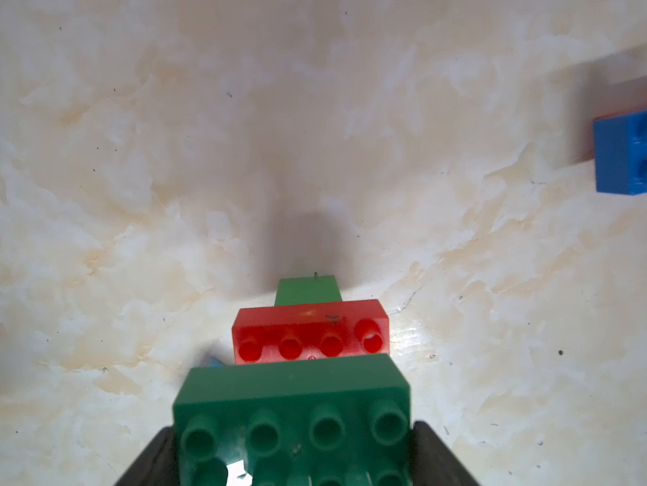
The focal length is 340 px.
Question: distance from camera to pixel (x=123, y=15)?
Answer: Roughly 6.4 in.

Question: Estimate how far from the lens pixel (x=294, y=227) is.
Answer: Its depth is about 7.3 in.

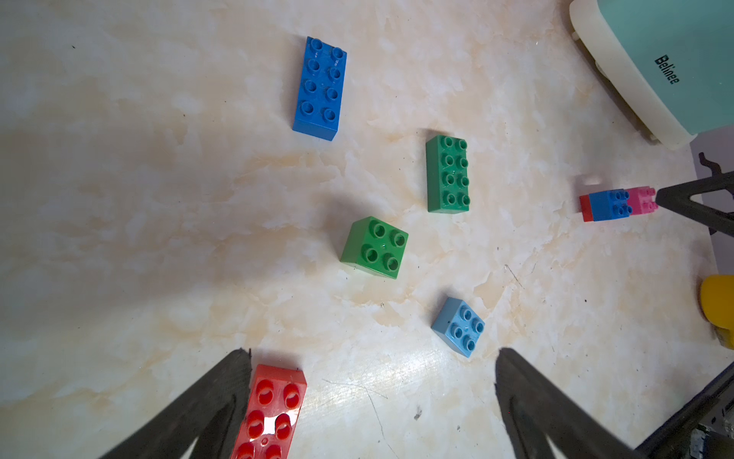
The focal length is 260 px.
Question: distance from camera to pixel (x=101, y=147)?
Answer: Roughly 5.9 in.

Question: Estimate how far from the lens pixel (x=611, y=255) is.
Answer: Its depth is about 13.5 in.

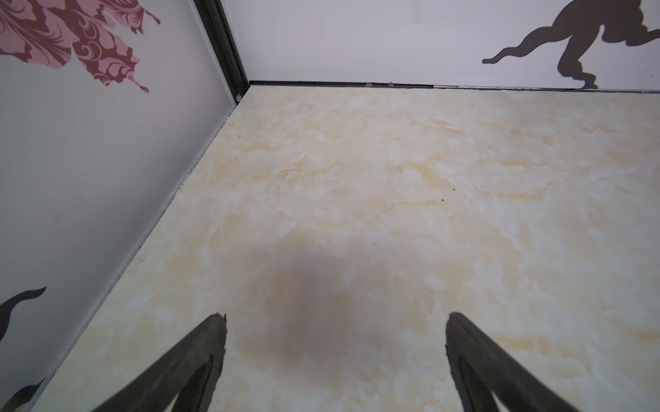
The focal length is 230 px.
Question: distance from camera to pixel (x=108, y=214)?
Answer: Roughly 10.1 in.

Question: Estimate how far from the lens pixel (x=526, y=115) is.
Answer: Its depth is about 13.5 in.

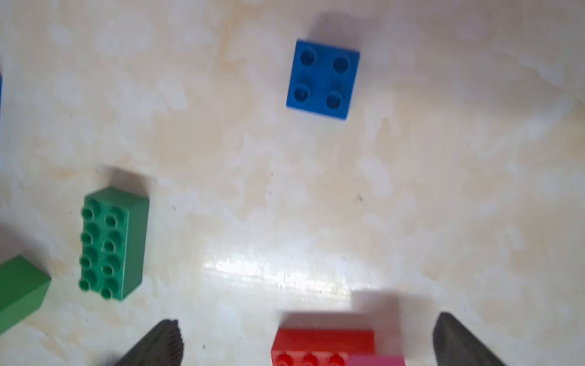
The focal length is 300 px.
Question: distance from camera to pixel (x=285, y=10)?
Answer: Roughly 6.2 in.

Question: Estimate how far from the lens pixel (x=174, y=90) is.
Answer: Its depth is about 7.2 in.

